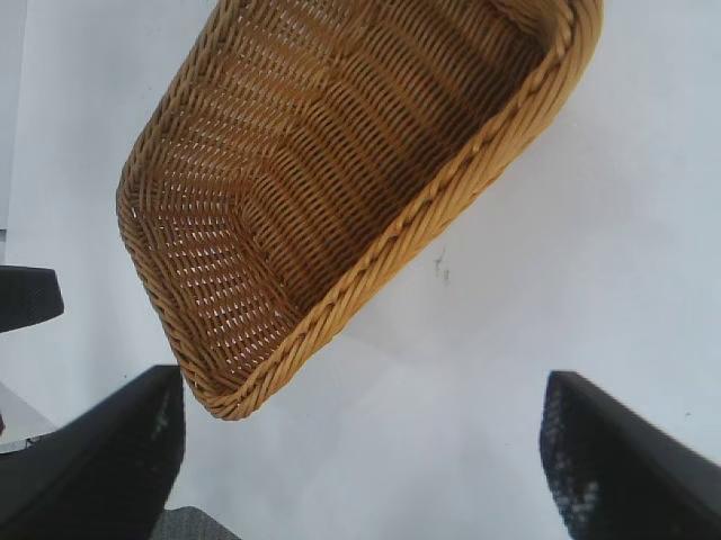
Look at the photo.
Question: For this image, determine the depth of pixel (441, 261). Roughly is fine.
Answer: 32 cm

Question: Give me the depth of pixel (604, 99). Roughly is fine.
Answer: 27 cm

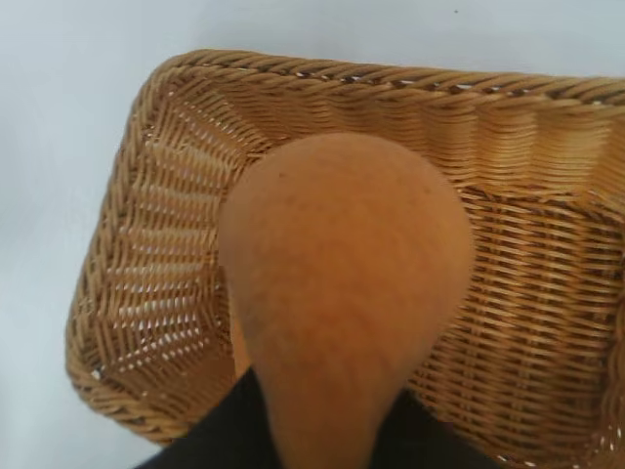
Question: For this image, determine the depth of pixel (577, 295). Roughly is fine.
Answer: 24 cm

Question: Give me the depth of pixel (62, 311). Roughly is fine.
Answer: 36 cm

